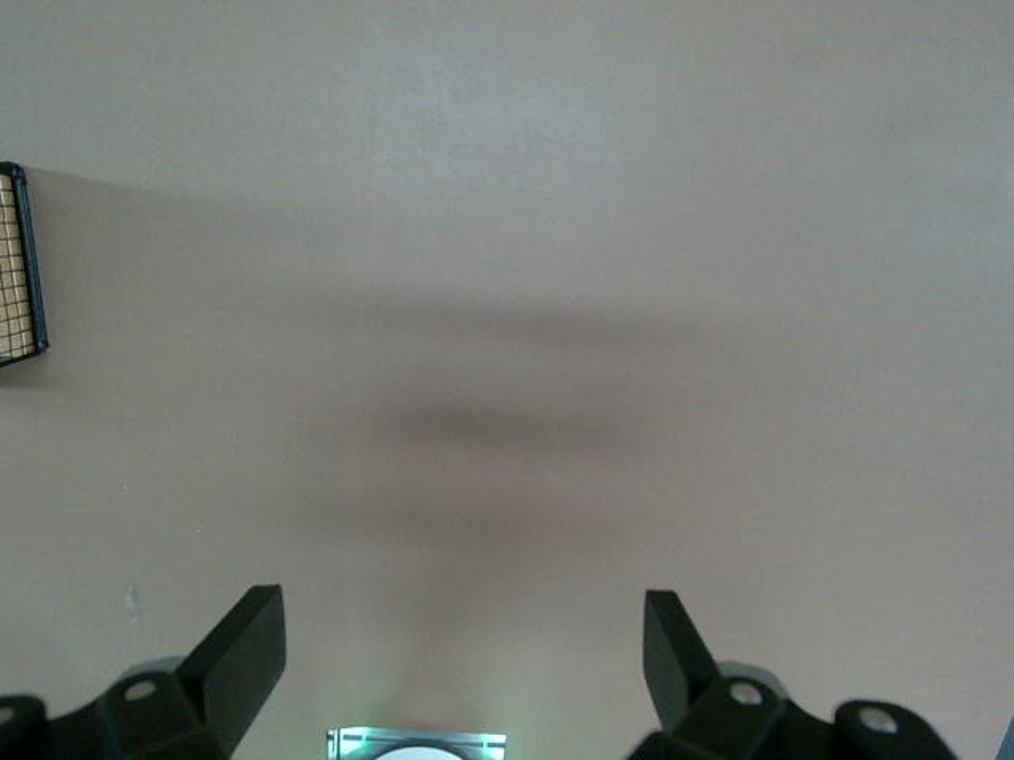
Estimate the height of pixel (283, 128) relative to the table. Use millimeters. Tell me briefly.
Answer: Pixel (283, 128) is 0 mm above the table.
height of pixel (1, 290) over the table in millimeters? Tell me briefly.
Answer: Pixel (1, 290) is 23 mm above the table.
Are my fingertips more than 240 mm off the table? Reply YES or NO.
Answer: YES
